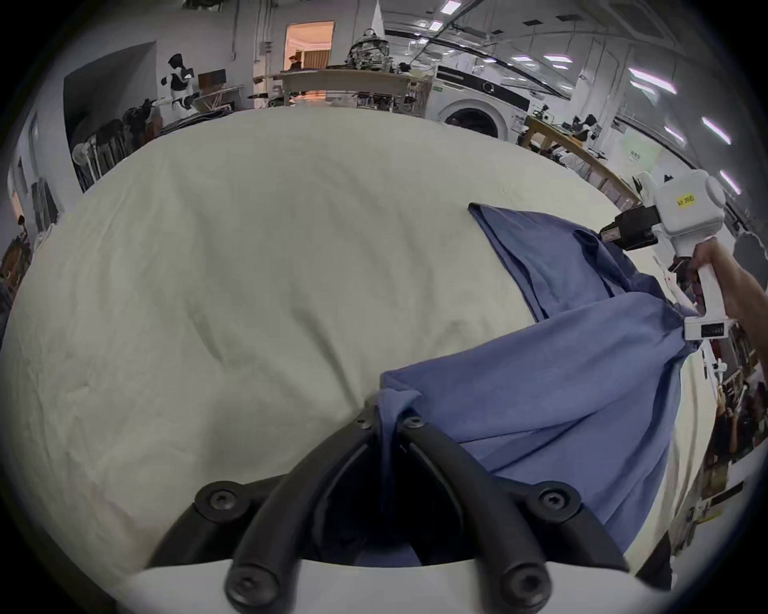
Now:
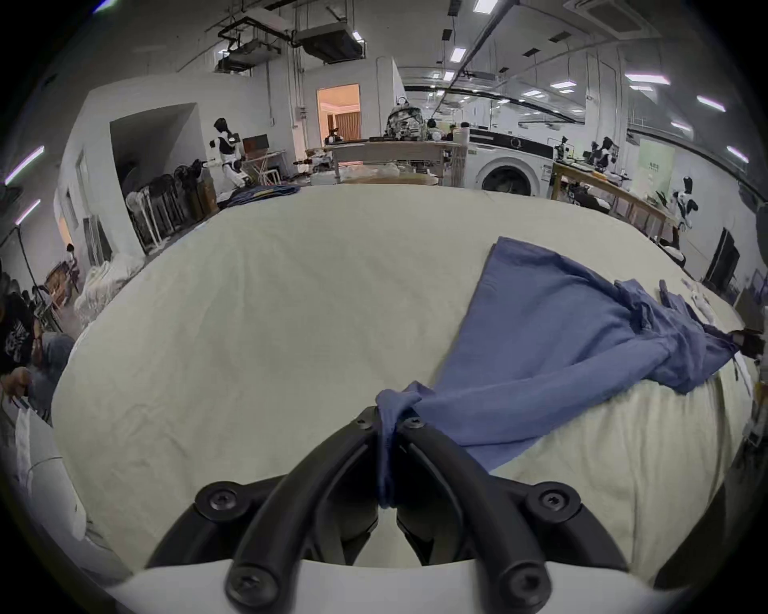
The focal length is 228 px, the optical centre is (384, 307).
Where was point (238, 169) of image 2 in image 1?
[188, 106]
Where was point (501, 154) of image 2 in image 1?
[469, 96]
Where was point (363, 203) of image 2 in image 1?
[287, 117]
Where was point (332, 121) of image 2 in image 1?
[300, 58]
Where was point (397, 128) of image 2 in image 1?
[358, 58]
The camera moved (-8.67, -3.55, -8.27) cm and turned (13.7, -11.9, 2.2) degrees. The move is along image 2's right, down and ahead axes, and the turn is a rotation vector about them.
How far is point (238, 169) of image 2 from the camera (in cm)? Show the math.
Match in image 1: (188, 106)
Lens distortion: too large to triangulate
Depth ≈ 255.2 cm
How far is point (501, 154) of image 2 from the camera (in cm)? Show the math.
Match in image 1: (469, 96)
Lens distortion: too large to triangulate
Depth ≈ 103.2 cm
